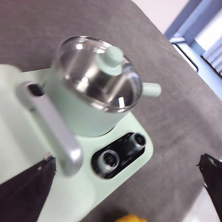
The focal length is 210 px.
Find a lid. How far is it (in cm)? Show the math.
Position in the image: (97, 74)
Edges: (67, 39), (129, 110)
Span in the image = sqrt((129 - 67)**2 + (110 - 39)**2) = 94 px
Physical span ~ 15.8 cm
Distance from the camera = focal length * physical span / span in the image = 210 * 15.8 / 94 = 35.3 cm
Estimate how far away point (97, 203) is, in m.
0.316
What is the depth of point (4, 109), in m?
0.287
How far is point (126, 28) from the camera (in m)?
0.827
